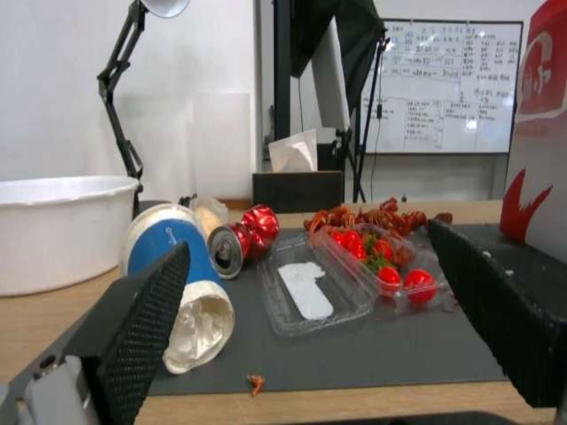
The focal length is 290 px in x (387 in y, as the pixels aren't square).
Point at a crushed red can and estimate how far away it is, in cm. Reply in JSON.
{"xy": [237, 242], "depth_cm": 36.6}
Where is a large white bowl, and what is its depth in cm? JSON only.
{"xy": [64, 226], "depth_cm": 34.6}
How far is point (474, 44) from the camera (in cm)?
248.2
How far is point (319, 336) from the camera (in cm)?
26.1
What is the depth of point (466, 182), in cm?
290.3
